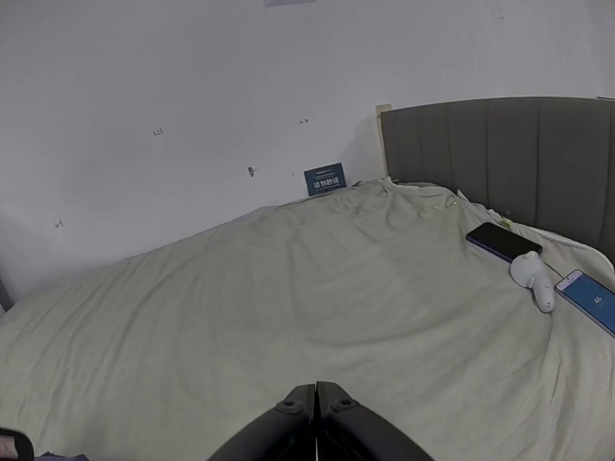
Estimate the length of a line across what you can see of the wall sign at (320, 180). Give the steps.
Physical size ≈ 17.9 cm
Edge pixels: (306, 184), (344, 174)
Size in pixels = √((344 − 306)² + (184 − 174)²) = 39 px
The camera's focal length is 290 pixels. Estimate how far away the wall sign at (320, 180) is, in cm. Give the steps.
Distance from the camera = focal length × physical size / size in pixels = 290 × 17.9 / 39 = 133.1 cm
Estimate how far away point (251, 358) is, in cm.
41.5
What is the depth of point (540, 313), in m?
0.350
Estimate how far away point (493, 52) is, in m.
1.175
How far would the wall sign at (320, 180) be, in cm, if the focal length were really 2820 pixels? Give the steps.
Distance from the camera = focal length × physical size / size in pixels = 2820 × 17.9 / 39 = 1294.3 cm
